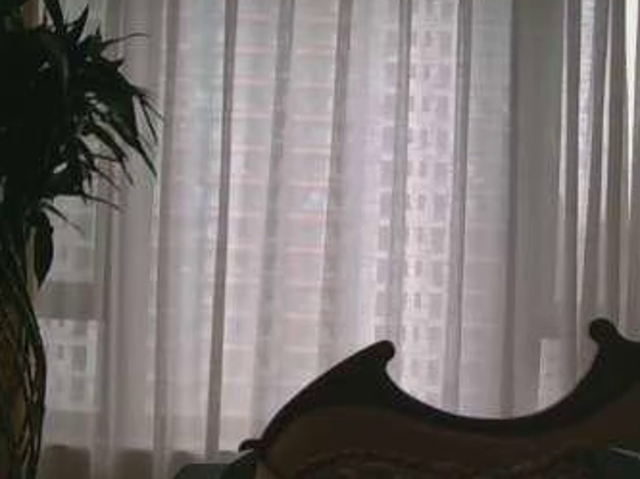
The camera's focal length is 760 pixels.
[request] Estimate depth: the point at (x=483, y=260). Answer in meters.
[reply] 2.414 meters
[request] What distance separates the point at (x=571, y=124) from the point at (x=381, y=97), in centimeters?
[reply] 62.8 centimeters
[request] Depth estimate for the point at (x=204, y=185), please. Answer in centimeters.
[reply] 249.3 centimeters
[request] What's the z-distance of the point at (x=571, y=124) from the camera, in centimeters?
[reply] 243.7 centimeters
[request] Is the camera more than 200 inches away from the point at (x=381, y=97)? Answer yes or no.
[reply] no
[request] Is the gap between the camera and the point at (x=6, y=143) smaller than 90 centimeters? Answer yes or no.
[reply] no
